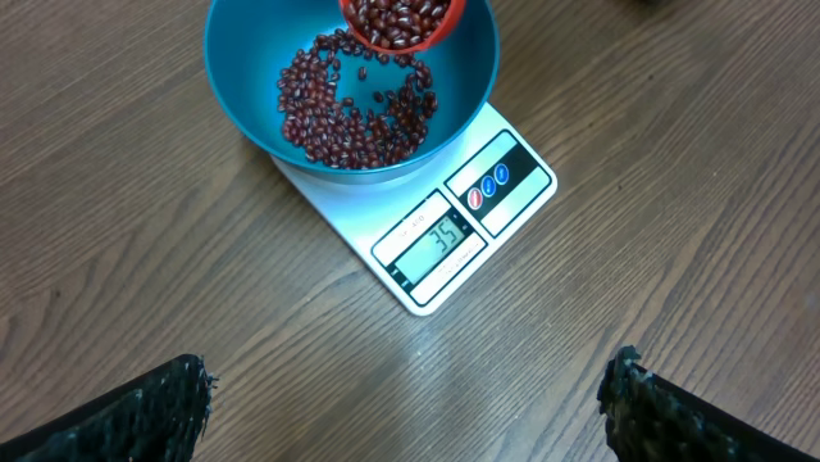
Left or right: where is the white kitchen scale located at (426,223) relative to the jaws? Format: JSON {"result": "right"}
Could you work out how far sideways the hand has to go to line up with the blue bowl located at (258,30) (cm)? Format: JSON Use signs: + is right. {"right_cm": -10.0}
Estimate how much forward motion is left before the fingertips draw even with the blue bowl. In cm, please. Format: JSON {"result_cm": 23.0}
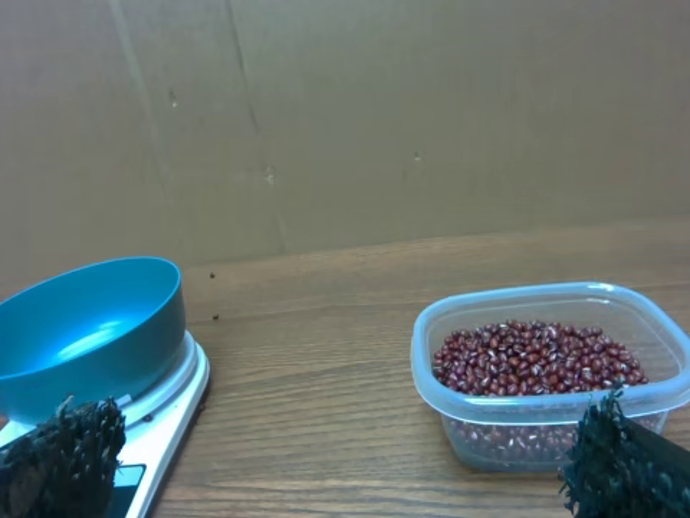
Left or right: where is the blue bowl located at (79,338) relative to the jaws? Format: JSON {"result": "left"}
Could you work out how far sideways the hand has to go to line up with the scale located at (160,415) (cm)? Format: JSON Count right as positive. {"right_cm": -14.8}
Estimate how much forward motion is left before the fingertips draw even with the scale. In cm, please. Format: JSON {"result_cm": 19.8}
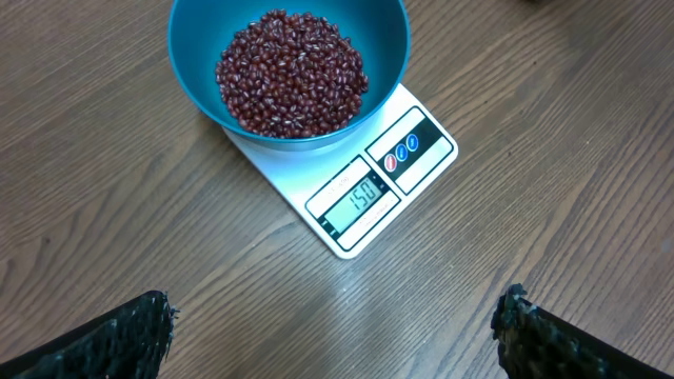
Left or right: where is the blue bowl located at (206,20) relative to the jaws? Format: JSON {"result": "left"}
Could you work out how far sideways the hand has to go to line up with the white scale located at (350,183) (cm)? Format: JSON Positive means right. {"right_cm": 1.0}
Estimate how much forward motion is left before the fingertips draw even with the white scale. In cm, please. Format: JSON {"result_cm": 19.8}
